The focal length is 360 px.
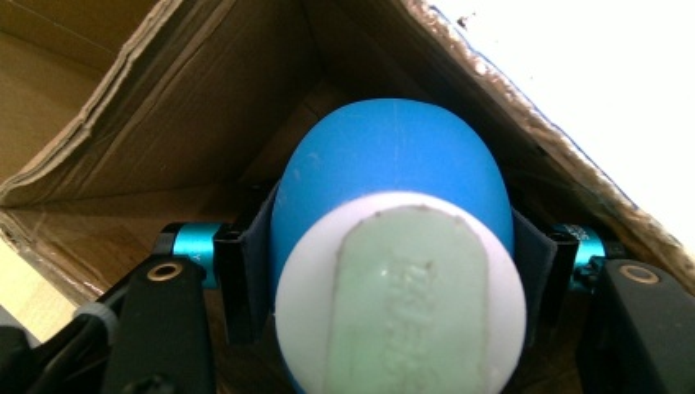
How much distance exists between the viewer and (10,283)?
26.0cm

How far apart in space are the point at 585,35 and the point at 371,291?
252mm

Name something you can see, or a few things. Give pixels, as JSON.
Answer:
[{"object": "blue bottle", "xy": [394, 183]}]

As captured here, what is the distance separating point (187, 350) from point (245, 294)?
0.091 ft

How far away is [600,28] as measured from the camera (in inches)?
8.85

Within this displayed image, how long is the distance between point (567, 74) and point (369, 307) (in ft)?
0.782

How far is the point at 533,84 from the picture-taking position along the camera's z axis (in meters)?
0.229

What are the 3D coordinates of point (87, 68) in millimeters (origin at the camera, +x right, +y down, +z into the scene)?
(-136, -67, 185)

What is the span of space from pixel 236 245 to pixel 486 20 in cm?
22.5

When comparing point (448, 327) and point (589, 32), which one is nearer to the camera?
point (448, 327)

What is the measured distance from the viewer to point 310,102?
0.750ft

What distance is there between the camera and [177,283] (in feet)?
0.226

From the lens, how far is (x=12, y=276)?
0.851 feet

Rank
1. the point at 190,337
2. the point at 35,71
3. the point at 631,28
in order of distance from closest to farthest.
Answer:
the point at 190,337 < the point at 35,71 < the point at 631,28

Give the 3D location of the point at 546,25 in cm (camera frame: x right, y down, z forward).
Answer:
(12.8, -11.0, 22.7)

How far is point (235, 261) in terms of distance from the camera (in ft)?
0.265

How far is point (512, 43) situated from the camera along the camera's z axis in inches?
8.99

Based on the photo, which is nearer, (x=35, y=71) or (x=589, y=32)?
(x=35, y=71)
